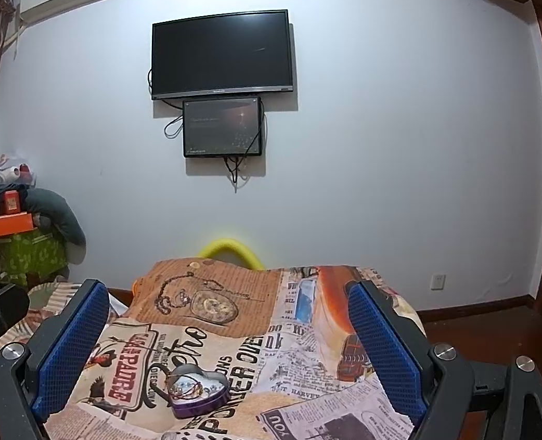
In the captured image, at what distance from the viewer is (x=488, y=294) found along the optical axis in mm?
1709

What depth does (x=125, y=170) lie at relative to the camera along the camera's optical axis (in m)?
1.637

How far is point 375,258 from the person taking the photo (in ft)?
5.511

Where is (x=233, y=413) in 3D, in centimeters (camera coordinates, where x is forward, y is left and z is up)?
(40.5, 4.4, -28.3)

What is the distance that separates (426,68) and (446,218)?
0.822 metres

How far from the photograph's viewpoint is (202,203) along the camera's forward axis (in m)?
1.658

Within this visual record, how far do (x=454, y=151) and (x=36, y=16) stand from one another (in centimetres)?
279.5

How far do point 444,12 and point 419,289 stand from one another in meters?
1.612

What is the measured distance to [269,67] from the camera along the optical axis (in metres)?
1.439

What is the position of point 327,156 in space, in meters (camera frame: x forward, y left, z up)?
(1.586, -0.289, 0.313)

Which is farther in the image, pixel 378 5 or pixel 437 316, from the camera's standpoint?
pixel 437 316

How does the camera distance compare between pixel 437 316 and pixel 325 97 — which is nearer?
pixel 325 97

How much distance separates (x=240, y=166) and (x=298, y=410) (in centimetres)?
132.5

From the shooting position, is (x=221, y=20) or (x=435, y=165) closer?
(x=221, y=20)

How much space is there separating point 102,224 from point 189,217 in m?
0.550

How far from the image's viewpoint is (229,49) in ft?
4.676

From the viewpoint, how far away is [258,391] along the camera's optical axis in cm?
46.9

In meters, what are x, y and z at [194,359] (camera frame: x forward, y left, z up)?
(0.552, 0.136, -0.265)

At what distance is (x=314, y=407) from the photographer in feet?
1.458

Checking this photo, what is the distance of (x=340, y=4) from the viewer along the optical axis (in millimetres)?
1420

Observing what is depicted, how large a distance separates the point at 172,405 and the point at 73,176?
170.2cm
